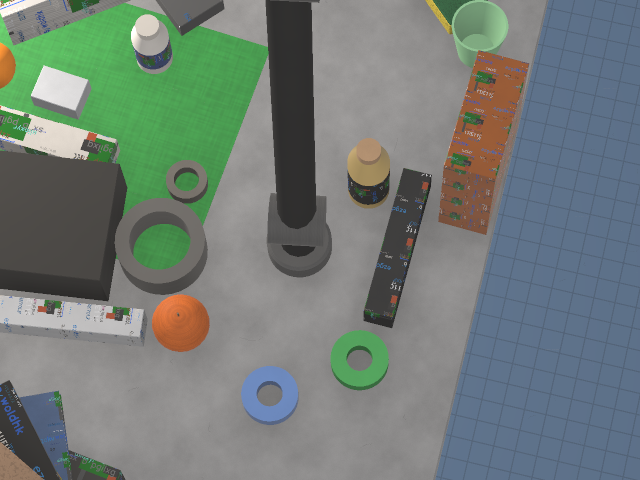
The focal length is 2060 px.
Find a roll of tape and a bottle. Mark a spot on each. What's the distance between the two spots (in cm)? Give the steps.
Roll of tape: pixel (263, 380), depth ≈ 250.9 cm
Bottle: pixel (151, 44), depth ≈ 258.7 cm
Offset across the image ≈ 44.1 cm
Depth offset = 258.7 - 250.9 = 7.8 cm
Distance = sqrt(offset across the image^2 + depth offset^2) = sqrt(44.1^2 + 7.8^2) = 44.8 cm
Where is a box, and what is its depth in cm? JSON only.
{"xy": [482, 142], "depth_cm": 240.2}
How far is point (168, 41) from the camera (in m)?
2.61
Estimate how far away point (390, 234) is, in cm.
253.7
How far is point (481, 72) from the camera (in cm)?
243.1
